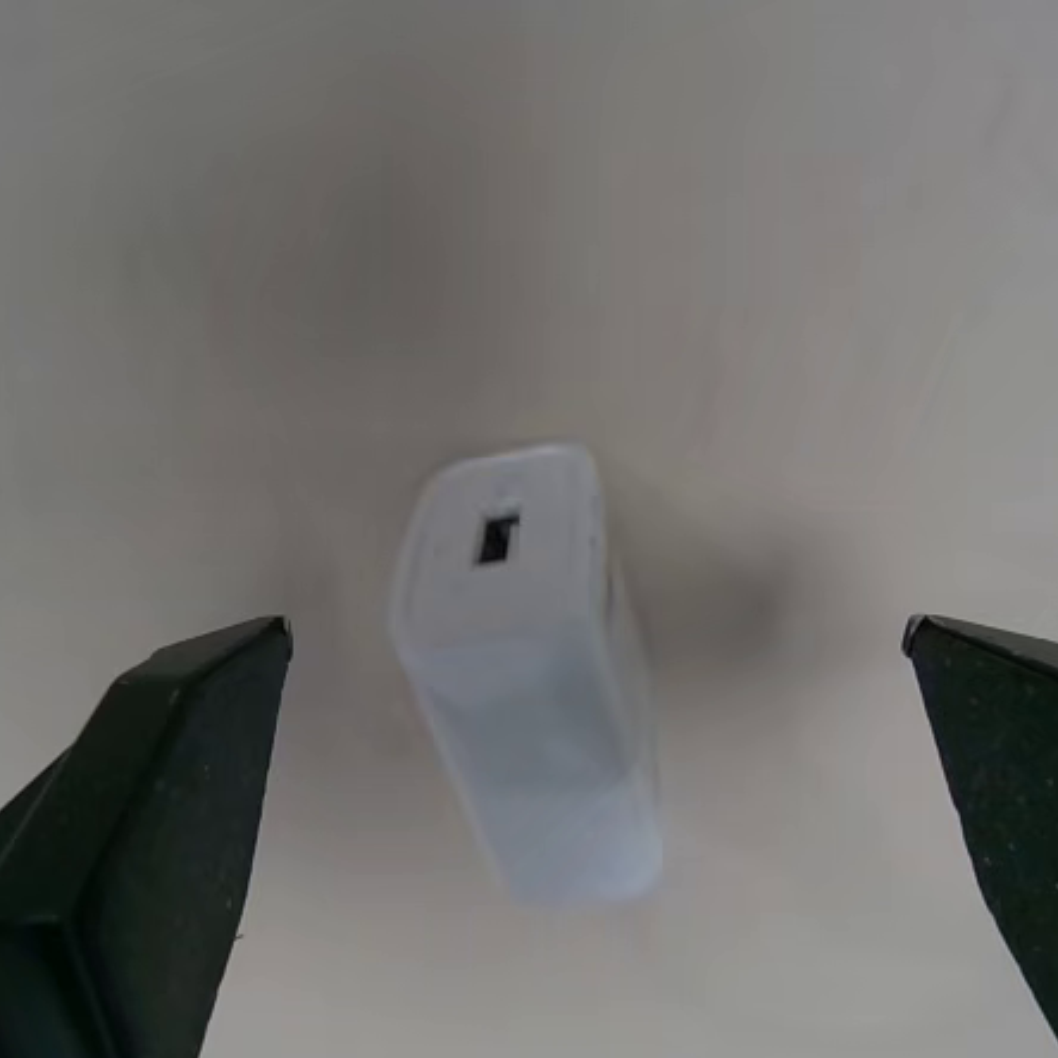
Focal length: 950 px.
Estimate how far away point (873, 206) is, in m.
0.09
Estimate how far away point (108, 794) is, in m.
0.07
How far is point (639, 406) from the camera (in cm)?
10.7
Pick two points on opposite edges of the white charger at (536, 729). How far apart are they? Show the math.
True size ≈ 5.6 cm
Edges: (470, 458), (578, 902)
Size in pixels = √((578 - 470)² + (902 - 458)²) = 457 px
